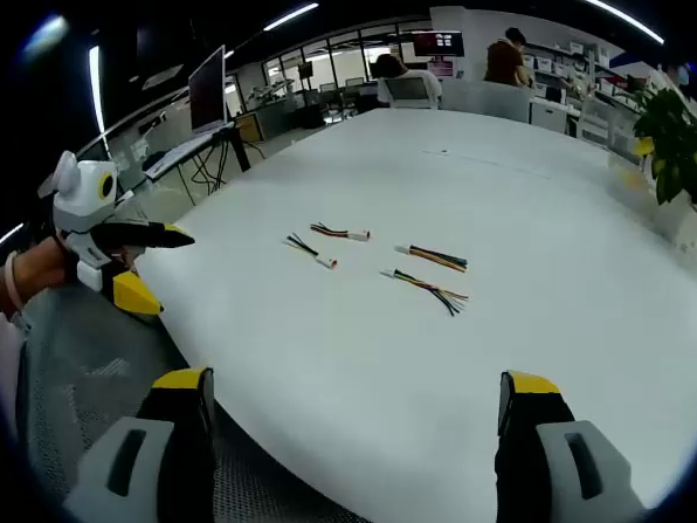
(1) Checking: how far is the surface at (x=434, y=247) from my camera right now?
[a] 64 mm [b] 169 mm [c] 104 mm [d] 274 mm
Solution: d
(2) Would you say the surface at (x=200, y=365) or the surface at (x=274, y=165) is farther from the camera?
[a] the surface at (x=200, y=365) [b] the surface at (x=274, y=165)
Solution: b
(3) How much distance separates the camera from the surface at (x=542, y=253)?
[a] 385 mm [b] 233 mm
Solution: b
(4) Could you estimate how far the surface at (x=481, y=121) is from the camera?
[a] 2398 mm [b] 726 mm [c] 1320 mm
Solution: b
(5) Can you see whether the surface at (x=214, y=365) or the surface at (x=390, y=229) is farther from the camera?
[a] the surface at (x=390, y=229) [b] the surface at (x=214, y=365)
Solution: a
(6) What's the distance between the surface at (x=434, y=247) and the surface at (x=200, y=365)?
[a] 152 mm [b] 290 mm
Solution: b
